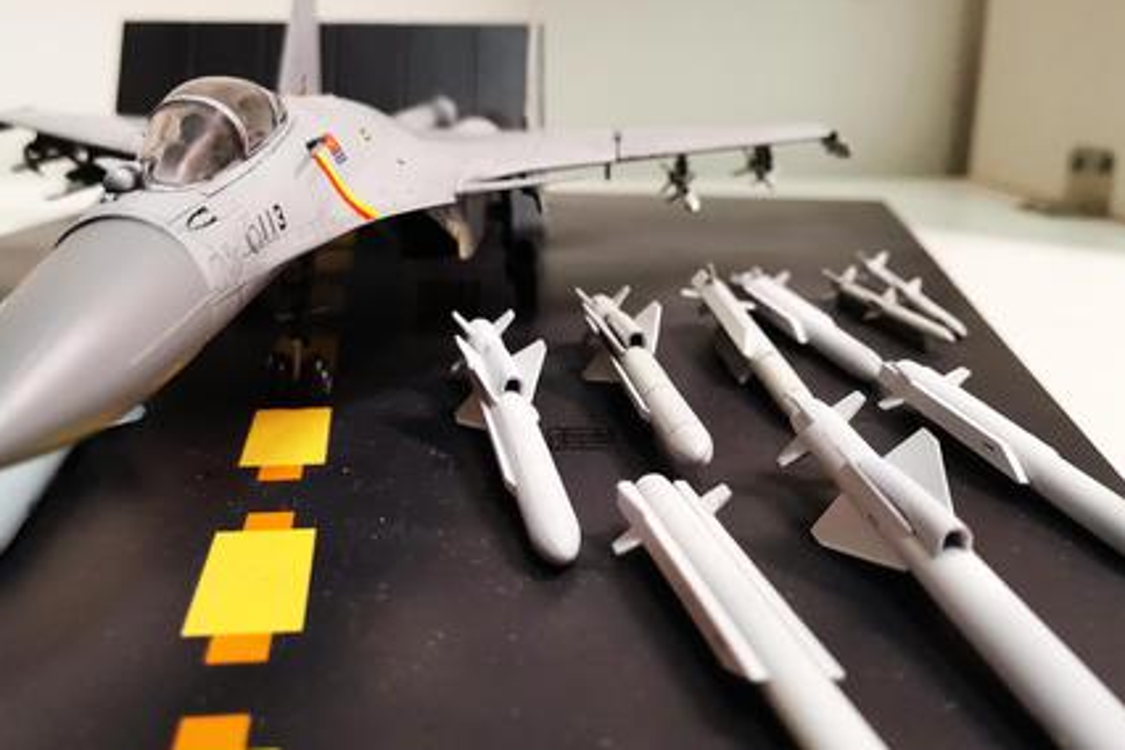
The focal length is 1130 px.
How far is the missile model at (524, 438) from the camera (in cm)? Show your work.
Opposite edges: (507, 311), (556, 566)
Physical span ≈ 3.9 cm
Apparent span = √((556 - 507)² + (566 - 311)²) = 260 px
Distance from the camera = focal length · physical span / apparent span = 1130 · 3.9 / 260 = 16.9 cm
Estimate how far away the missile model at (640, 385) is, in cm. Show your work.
Opposite edges: (623, 286), (693, 467)
Physical span ≈ 3.4 cm
Apparent span = √((693 - 623)² + (467 - 286)²) = 194 px
Distance from the camera = focal length · physical span / apparent span = 1130 · 3.4 / 194 = 19.8 cm
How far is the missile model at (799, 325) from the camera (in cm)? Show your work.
Opposite edges: (739, 272), (877, 383)
Physical span ≈ 3.6 cm
Apparent span = √((877 - 739)² + (383 - 272)²) = 177 px
Distance from the camera = focal length · physical span / apparent span = 1130 · 3.6 / 177 = 23.0 cm
